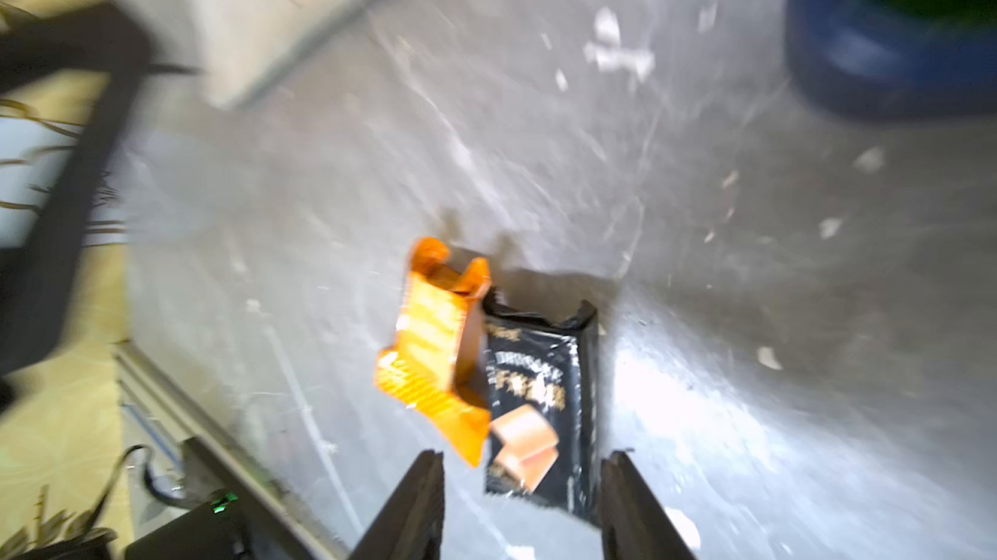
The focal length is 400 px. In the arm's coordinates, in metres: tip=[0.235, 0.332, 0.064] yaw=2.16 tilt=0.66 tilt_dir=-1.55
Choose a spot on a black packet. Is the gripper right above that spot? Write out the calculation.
Black packet: pixel (539, 378)
Going straight down, the gripper lands at: (594, 383)
Offset right in the image ~ -0.019 m
Offset up in the image ~ -0.001 m
Image right, in the arm's axes = (cos(yaw), sin(yaw)) = (cos(2.16), sin(2.16)) = (-0.556, 0.831)
Image up, in the arm's axes = (-sin(yaw), cos(yaw)) = (-0.831, -0.556)
Move = offset right * image right + offset up * image up = -0.019 * (-0.556, 0.831) + (-0.001) * (-0.831, -0.556) = (0.011, -0.015) m
Goal = tip + move = (0.235, 0.332) + (0.011, -0.015) = (0.246, 0.317) m
Length of the move = sqrt(0.011**2 + (-0.015)**2) = 0.019 m
Lined up (within 0.02 m)? 0.019 < 0.02, so yes
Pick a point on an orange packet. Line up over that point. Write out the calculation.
Orange packet: pixel (432, 354)
Going straight down, the gripper lands at: (594, 383)
Offset right in the image ~ -0.067 m
Offset up in the image ~ -0.002 m
Image right, in the arm's axes = (cos(yaw), sin(yaw)) = (cos(2.16), sin(2.16)) = (-0.556, 0.831)
Image up, in the arm's axes = (-sin(yaw), cos(yaw)) = (-0.831, -0.556)
Move = offset right * image right + offset up * image up = -0.067 * (-0.556, 0.831) + (-0.002) * (-0.831, -0.556) = (0.039, -0.055) m
Goal = tip + move = (0.235, 0.332) + (0.039, -0.055) = (0.274, 0.277) m
Length of the move = sqrt(0.039**2 + (-0.055)**2) = 0.067 m
Lined up before the move (within 0.02 m)? 0.067 >= 0.02, so no
